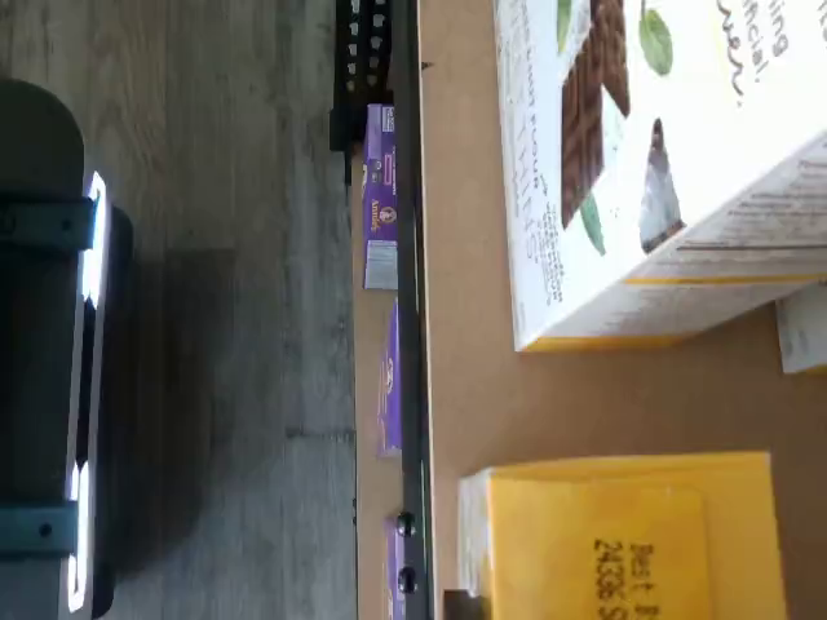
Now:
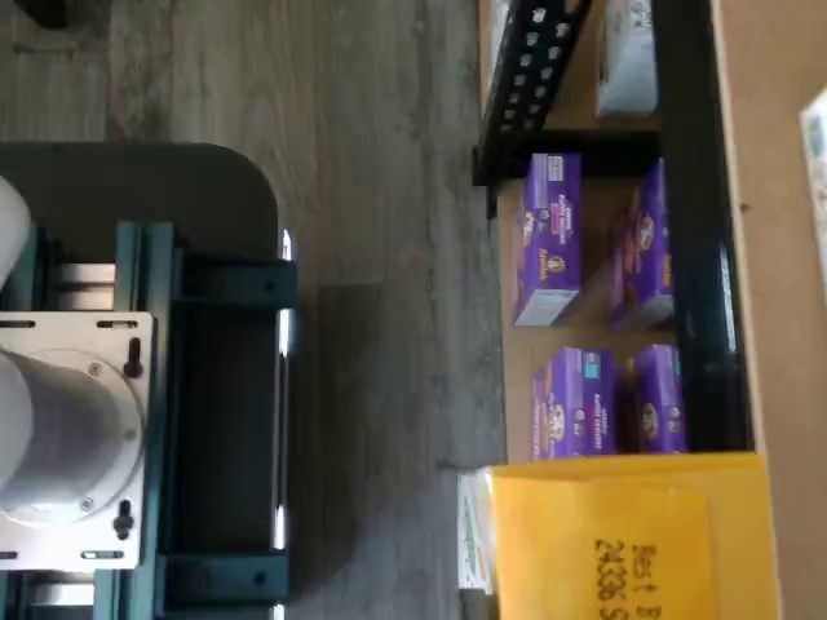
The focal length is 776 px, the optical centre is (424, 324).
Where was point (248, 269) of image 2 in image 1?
[44, 206]
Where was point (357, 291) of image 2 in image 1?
[206, 255]
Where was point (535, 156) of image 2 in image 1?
[370, 107]
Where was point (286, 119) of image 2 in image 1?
[134, 77]
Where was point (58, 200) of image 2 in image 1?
out of view
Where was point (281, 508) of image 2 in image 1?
[85, 463]
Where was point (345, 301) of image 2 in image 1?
[194, 266]
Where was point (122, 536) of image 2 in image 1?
out of view
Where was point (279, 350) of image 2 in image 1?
[81, 295]
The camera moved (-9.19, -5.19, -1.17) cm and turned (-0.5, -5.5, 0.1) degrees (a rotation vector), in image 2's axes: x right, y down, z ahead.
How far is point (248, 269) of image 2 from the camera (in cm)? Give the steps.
Match in image 1: (44, 206)
Lens distortion: small
With the camera's turn undone = (44, 206) rotated by (0.5, 5.5, -0.1) degrees = (132, 205)
Disparity in x = 132 - 248 = -116 px
Pixels from centre = 132 - 424 = -292 px
Depth = (focal length * move right - pixels from centre * move ahead) / disparity = (776 * (-9.19) - (-292) * (-1.17)) / (-116) = (-7131.44 - 341.64) / (-116) = -7473.08 / (-116) = 64.4 cm
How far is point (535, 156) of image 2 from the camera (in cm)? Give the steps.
Match in image 1: (370, 107)
Lens distortion: small
With the camera's turn undone = (370, 107) rotated by (0.5, 5.5, -0.1) degrees = (444, 100)
Disparity in x = 444 - 535 = -91 px
Pixels from centre = 444 - 424 = 20 px
Depth = (focal length * move right - pixels from centre * move ahead) / disparity = (776 * (-9.19) - 20 * (-1.17)) / (-91) = (-7131.44 - (-23.4)) / (-91) = -7108.04 / (-91) = 78.1 cm
